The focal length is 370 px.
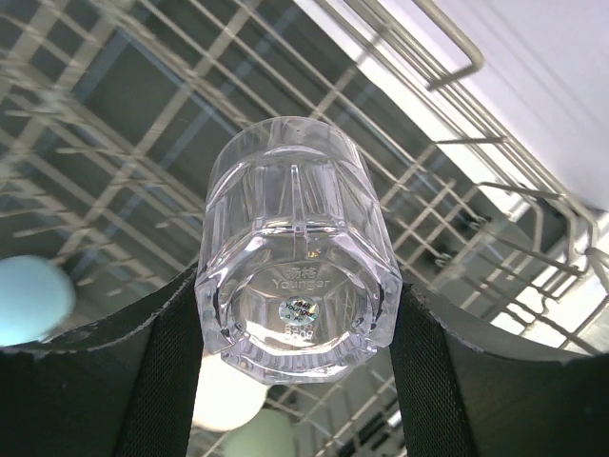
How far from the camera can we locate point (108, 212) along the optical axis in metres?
0.41

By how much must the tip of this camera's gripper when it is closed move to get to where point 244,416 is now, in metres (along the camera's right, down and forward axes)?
(-0.043, 0.121, 0.124)

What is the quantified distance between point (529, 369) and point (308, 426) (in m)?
0.49

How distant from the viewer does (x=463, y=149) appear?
0.41 m

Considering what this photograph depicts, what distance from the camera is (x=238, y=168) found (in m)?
0.14

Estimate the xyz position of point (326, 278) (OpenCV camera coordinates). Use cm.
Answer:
(0.7, 1.6, 11.7)

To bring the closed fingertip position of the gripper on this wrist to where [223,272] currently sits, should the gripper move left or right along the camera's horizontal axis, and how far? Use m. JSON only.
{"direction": "left", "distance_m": 0.022}

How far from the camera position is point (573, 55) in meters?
0.27

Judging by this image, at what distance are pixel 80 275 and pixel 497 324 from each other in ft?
1.64

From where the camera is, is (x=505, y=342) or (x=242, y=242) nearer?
(x=505, y=342)

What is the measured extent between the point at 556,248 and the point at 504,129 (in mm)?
272

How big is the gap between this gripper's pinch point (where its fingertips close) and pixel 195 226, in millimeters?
294

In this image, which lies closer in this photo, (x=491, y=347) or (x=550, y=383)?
(x=550, y=383)

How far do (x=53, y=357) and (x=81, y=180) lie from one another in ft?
1.30

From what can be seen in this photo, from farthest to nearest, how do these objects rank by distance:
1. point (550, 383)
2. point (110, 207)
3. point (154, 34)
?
1. point (110, 207)
2. point (154, 34)
3. point (550, 383)

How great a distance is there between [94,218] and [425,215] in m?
0.37

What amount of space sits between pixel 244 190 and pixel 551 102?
0.32 m

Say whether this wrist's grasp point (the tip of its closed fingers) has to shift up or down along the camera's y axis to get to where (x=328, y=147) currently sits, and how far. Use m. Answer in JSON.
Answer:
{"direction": "up", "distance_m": 0.050}

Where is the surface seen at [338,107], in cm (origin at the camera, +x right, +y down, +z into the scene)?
(3.4, -12.8, 39.3)

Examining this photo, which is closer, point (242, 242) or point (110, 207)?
point (242, 242)

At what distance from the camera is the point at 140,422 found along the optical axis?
0.09 meters

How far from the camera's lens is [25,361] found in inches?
1.98

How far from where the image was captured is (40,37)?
34.8 centimetres

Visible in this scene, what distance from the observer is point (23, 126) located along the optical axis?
37.3 cm

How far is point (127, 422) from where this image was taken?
7.8 centimetres

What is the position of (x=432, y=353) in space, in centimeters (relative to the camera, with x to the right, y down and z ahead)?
(3.3, 3.2, 9.6)

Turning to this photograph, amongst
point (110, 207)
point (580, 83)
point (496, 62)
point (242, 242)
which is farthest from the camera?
point (110, 207)
